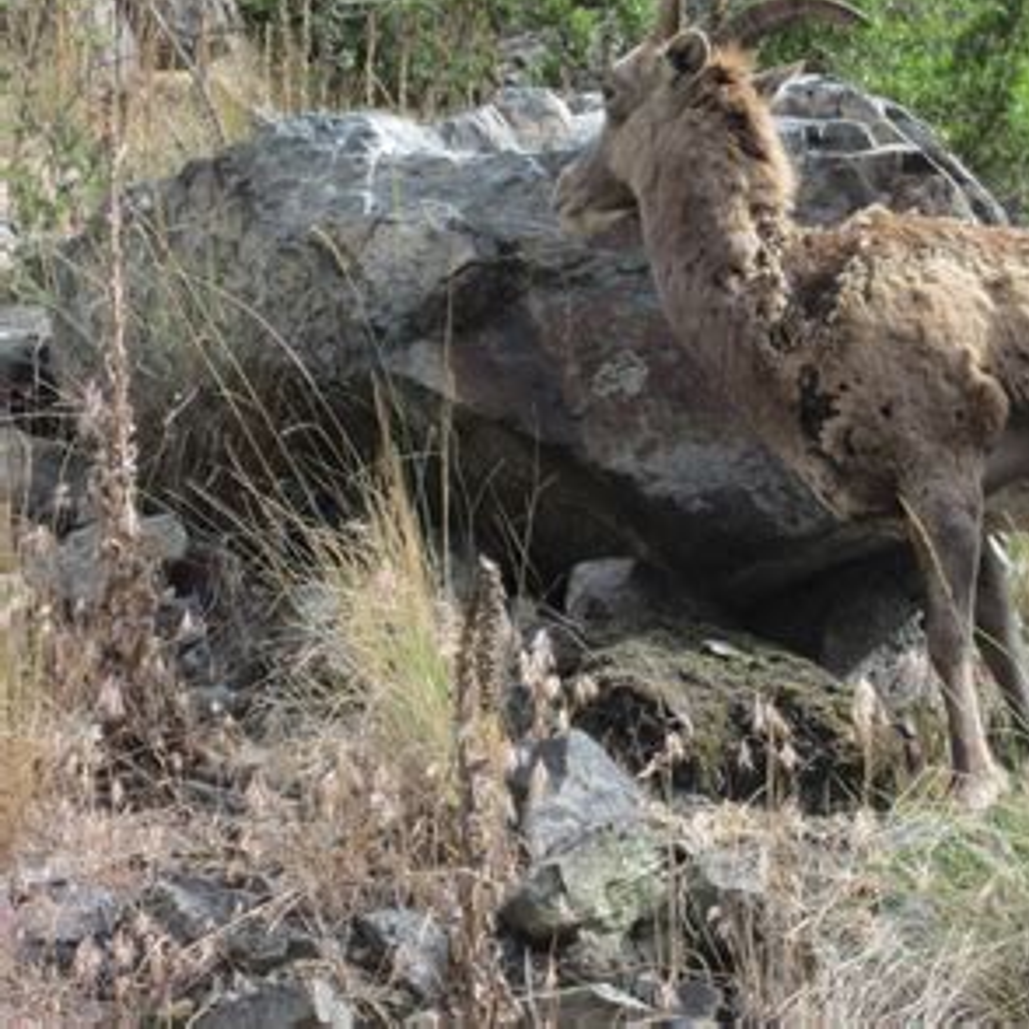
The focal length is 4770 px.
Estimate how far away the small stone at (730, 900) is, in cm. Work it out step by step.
Endpoints: (723, 848), (723, 957)
Actual span ≈ 22.1 cm
Span in pixels = 957 − 848 = 109 px
Depth = focal length × actual span ÷ span in pixels = 4770 × 22.1 ÷ 109 = 967.1 cm
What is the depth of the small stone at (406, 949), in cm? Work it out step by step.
Endpoints: (356, 953), (449, 953)
Actual span ≈ 18.6 cm
Span in pixels = 449 − 356 = 93 px
Depth = focal length × actual span ÷ span in pixels = 4770 × 18.6 ÷ 93 = 954.0 cm
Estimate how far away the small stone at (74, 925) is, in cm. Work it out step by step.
Endpoints: (16, 916), (122, 916)
Actual span ≈ 21.5 cm
Span in pixels = 122 − 16 = 106 px
Depth = focal length × actual span ÷ span in pixels = 4770 × 21.5 ÷ 106 = 967.5 cm
